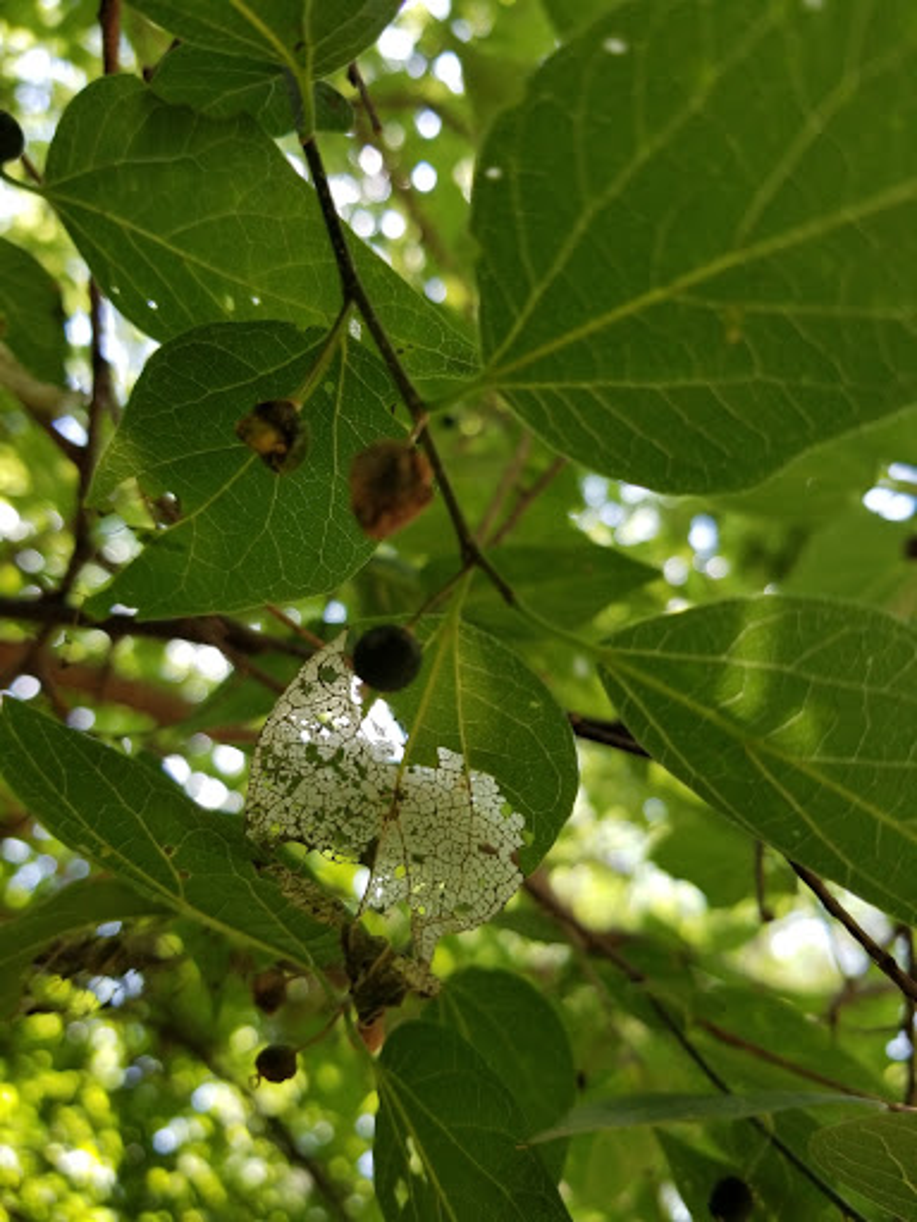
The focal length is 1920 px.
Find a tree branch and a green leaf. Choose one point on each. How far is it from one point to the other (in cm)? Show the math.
Tree branch: at (395, 363), depth ≈ 21.0 cm
Green leaf: at (213, 225), depth ≈ 24.8 cm
Offset in the image plane ≈ 3.3 cm
Depth offset = 24.8 − 21.0 = 3.8 cm
Distance = √(offset in the image plane² + depth offset²) = √(3.3² + 3.8²) = 5.0 cm
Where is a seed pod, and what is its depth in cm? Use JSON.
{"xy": [390, 488], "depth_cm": 20.2}
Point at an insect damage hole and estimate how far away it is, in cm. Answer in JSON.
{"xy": [383, 805], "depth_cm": 23.7}
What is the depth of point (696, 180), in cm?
18.4
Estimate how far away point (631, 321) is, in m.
0.20
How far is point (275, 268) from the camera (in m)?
0.25
